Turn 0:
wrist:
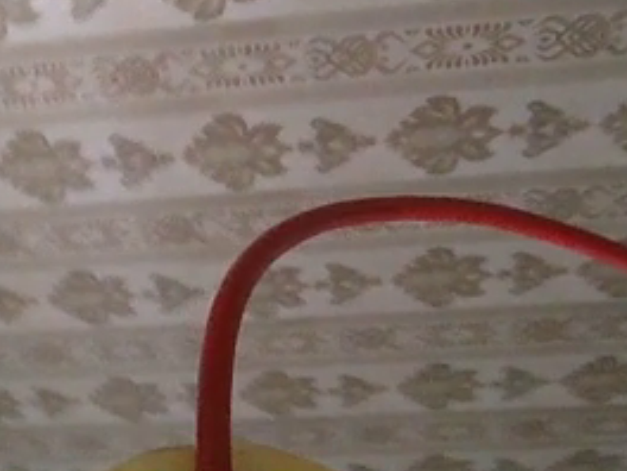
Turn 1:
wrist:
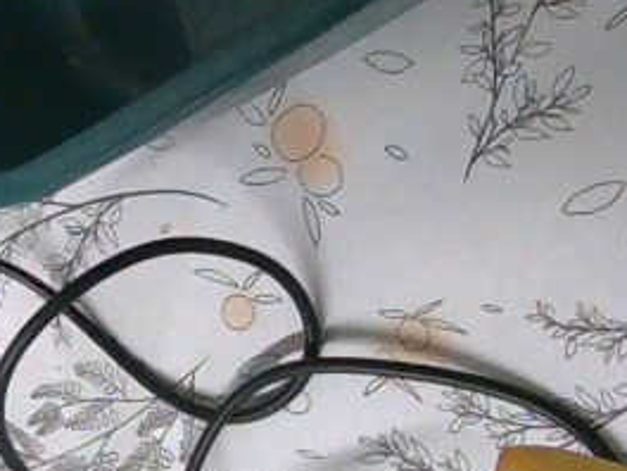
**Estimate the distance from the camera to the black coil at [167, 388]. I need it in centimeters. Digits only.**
21.8

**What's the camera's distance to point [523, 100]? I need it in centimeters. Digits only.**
17.1

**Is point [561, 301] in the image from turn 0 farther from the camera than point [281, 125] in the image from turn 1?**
Yes

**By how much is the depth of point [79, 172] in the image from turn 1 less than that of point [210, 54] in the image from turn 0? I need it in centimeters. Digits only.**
41.9

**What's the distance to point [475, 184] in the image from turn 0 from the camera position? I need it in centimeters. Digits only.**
64.4

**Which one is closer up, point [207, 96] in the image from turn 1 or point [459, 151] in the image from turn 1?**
point [207, 96] in the image from turn 1

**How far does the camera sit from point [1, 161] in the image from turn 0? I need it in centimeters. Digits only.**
61.6

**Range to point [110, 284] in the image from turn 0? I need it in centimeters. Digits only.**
71.4

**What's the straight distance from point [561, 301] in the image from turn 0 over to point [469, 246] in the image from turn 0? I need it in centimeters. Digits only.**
9.8

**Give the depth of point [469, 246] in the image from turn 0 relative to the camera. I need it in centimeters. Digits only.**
68.9

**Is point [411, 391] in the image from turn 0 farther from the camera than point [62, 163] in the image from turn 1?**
Yes

